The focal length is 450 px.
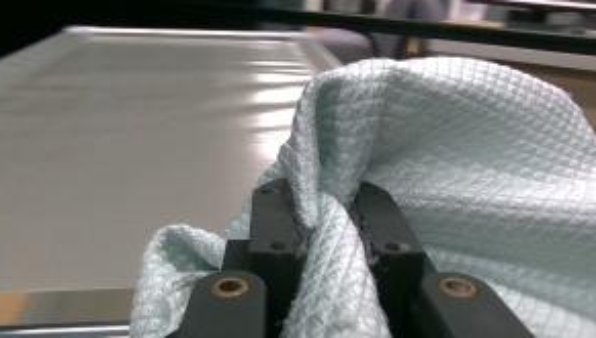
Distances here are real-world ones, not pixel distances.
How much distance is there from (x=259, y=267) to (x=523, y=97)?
0.073 m

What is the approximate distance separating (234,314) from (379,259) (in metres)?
0.028

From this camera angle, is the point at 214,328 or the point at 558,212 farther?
the point at 558,212

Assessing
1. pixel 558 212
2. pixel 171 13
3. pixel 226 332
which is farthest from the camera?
pixel 171 13

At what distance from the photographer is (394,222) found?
88mm

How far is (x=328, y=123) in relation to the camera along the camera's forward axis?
0.325 feet

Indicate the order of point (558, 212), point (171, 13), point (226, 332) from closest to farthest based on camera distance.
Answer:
point (226, 332), point (558, 212), point (171, 13)

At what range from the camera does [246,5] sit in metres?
1.537

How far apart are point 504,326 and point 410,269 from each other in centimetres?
1.9

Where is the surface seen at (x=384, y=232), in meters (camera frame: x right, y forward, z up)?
(0.016, 0.084, -0.012)

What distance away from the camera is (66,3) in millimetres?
1318

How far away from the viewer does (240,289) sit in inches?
2.77

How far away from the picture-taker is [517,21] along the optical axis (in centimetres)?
178.9

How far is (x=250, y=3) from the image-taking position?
5.154 ft

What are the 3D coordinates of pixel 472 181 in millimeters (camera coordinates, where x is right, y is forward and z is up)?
(43, 111, -3)

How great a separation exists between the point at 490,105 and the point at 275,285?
63 millimetres

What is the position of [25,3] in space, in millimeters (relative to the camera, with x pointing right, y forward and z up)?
(-736, 1194, 448)

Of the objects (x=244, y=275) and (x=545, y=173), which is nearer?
(x=244, y=275)

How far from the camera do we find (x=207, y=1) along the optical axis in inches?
60.12

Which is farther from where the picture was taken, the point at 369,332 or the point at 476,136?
the point at 476,136

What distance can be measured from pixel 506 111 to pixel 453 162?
0.66 inches

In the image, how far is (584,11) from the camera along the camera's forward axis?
66.32 inches

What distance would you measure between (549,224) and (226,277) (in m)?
0.073
